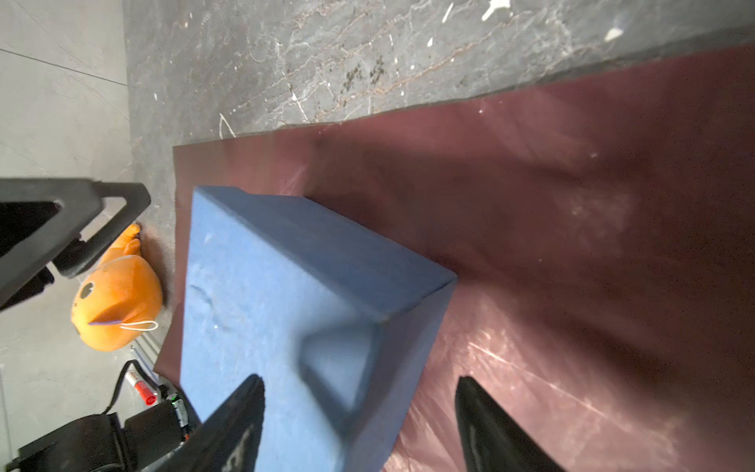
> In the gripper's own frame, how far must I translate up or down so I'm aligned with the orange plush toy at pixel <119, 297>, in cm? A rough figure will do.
14 down
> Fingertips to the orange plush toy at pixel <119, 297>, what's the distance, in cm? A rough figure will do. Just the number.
41
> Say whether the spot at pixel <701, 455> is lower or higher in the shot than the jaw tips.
lower
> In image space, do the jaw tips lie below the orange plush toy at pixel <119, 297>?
yes
